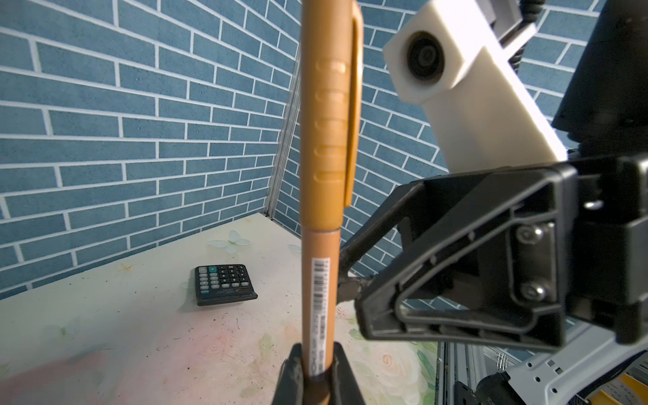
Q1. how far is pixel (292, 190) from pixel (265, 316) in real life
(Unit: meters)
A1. 0.483

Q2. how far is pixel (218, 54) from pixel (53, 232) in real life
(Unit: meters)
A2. 0.450

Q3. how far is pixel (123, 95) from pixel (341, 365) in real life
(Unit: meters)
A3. 0.540

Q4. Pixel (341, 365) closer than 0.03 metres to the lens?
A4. Nope.

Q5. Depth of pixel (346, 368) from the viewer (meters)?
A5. 0.076

